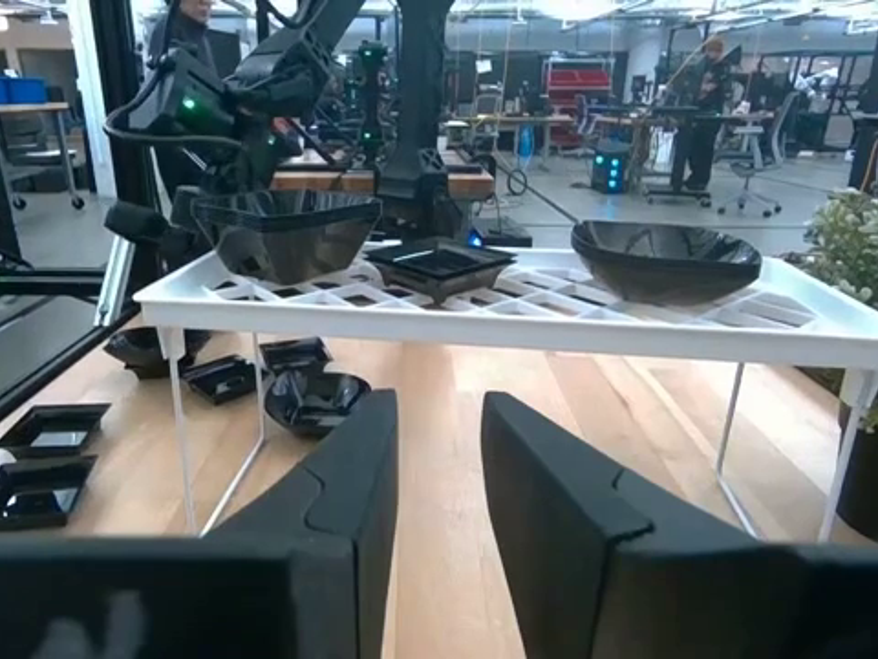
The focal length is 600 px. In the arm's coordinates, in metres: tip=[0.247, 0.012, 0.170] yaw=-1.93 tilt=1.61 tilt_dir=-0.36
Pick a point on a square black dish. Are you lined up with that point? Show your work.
Square black dish: pixel (28, 500)
Where the gripper would land if it went straight down: below the picture
Offset right in the picture ~ -0.235 m
Offset up in the picture ~ 0.219 m
Picture right, in the arm's axes = (cos(yaw), sin(yaw)) = (cos(-1.93), sin(-1.93)) = (-0.352, -0.936)
Picture up, in the arm's axes = (-sin(yaw), cos(yaw)) = (0.936, -0.352)
Move = offset right * picture right + offset up * picture up = -0.235 * (-0.352, -0.936) + 0.219 * (0.936, -0.352) = (0.288, 0.143) m
Target = tip + move = (0.247, 0.012) + (0.288, 0.143) = (0.535, 0.155) m
Length of the move = sqrt(0.288**2 + 0.143**2) = 0.322 m
Lined up (within 0.02 m)? 0.322 >= 0.02, so no
